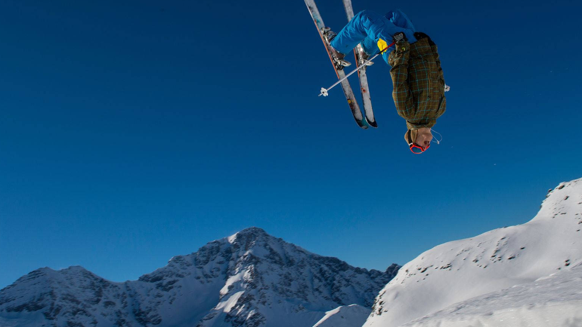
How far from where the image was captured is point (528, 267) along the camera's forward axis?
1147 inches

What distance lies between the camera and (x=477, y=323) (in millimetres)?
2742

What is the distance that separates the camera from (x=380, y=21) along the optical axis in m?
6.97

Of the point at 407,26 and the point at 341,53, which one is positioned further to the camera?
the point at 341,53

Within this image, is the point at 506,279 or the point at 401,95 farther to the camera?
the point at 506,279

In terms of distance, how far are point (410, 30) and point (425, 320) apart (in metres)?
5.63

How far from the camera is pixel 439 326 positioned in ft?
10.1

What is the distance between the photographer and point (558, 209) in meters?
36.1

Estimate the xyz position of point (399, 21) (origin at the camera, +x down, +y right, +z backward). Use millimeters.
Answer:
(-2775, 2149, -7012)

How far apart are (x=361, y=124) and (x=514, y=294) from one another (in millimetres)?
9432

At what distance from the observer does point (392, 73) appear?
6.77 meters

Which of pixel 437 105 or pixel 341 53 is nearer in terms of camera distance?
pixel 437 105

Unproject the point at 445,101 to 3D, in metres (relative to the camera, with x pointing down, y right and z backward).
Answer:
(-1.26, 3.14, -7.19)

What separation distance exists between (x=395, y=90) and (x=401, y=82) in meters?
0.18

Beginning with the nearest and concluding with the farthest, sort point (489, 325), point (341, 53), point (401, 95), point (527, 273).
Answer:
point (489, 325)
point (401, 95)
point (341, 53)
point (527, 273)

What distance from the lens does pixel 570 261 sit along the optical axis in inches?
1000

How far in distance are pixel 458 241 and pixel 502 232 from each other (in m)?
5.25

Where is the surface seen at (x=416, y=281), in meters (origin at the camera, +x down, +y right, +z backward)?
(12.38, 13.36, -37.50)

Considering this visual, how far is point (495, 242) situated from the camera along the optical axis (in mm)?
36157

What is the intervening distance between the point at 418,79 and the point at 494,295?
430 cm

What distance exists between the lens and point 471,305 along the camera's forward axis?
11.0ft

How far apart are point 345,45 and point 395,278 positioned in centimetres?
4023

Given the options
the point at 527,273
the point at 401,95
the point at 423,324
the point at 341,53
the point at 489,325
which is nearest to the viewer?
the point at 489,325
